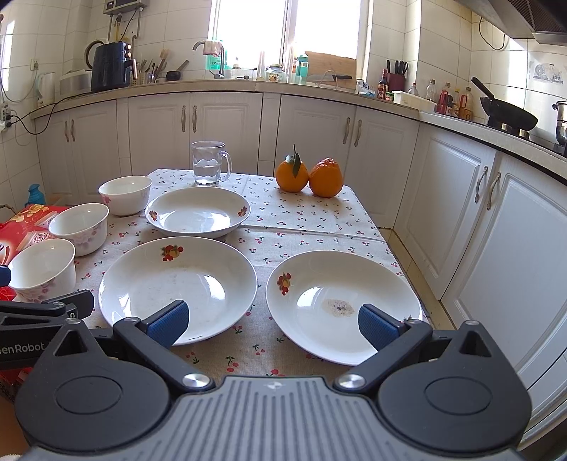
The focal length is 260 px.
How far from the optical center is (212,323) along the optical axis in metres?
0.262

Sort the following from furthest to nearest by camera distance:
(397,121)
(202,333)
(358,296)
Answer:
1. (397,121)
2. (358,296)
3. (202,333)

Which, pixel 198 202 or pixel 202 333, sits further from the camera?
pixel 198 202

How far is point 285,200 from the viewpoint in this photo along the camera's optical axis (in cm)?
57.7

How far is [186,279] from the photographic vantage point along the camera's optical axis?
31.5cm

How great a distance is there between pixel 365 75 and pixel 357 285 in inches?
67.54

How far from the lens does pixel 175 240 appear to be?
1.124ft

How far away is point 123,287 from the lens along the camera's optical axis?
273 millimetres

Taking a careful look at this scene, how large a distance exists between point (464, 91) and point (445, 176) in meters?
0.865

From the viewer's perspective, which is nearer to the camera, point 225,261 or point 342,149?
point 225,261

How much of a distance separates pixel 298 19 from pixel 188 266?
1.894 m

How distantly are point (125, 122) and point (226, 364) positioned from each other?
4.808 feet

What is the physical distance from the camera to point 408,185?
1.323 meters

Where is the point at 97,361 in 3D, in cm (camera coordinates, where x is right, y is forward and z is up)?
(-4.8, 5.4, -3.2)

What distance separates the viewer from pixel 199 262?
1.111 ft

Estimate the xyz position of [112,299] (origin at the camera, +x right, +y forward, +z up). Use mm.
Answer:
(-179, 247, -62)

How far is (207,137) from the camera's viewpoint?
1256 millimetres

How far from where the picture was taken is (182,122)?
120.9 centimetres

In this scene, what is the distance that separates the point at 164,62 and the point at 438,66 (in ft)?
5.931

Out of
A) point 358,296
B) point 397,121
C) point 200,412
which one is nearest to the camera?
point 200,412

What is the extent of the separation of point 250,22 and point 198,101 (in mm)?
870

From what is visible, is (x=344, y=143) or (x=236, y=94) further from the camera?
(x=344, y=143)

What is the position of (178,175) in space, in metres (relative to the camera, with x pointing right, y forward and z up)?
(-0.257, 0.653, 0.180)
